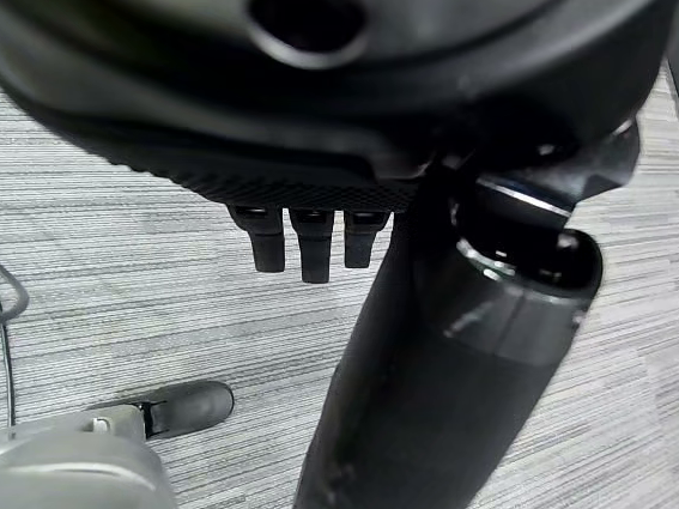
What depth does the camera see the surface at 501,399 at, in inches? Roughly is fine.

Approximately 3 inches.

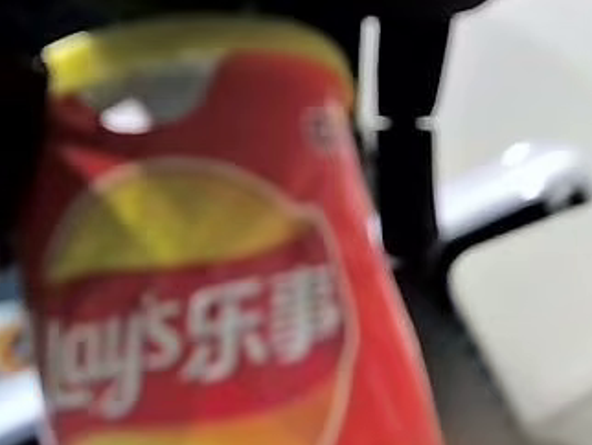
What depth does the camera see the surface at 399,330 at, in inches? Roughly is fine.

Approximately 4 inches.

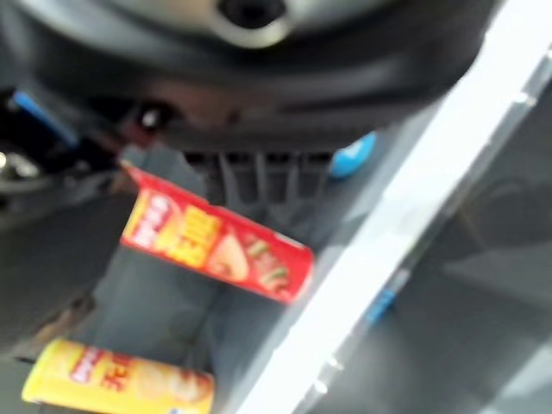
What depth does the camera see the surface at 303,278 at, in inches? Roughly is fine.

Approximately 10 inches.

